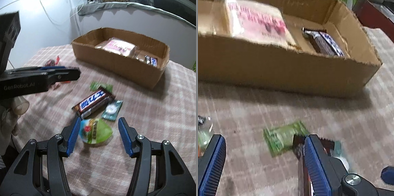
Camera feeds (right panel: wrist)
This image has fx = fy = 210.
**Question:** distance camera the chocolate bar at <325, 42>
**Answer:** 272 mm

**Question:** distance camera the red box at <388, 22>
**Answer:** 779 mm

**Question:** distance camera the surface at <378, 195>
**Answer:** 71 mm

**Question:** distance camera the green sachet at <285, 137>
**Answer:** 191 mm

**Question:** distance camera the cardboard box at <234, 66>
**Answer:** 181 mm

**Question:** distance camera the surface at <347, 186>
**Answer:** 76 mm

